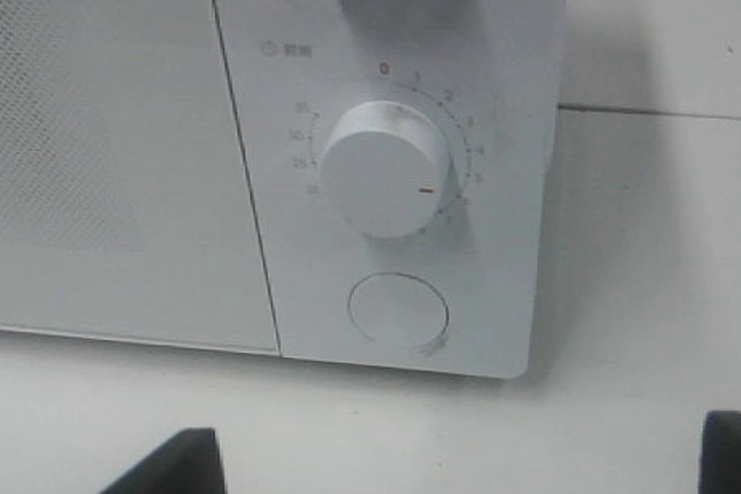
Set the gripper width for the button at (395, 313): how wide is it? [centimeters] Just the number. 3.5
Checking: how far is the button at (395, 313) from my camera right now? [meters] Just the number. 0.276
